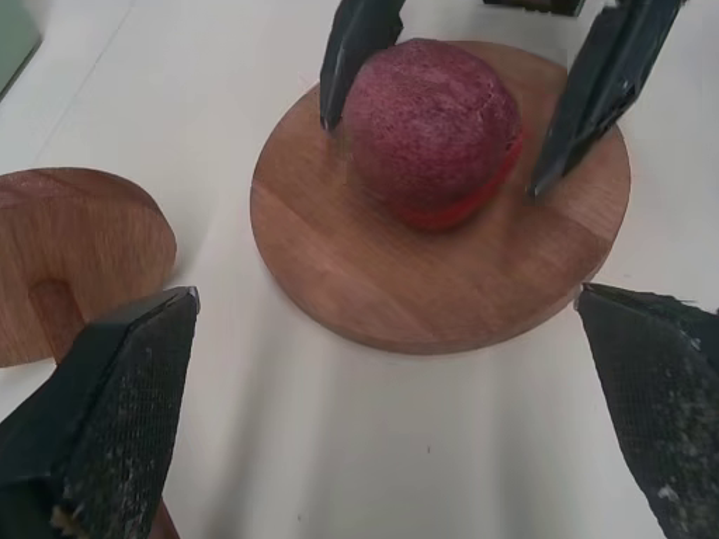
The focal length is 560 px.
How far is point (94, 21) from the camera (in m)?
0.339
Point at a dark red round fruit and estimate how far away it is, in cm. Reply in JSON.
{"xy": [431, 117], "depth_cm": 16.1}
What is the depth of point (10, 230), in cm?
16.3
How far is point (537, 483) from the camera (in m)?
0.162
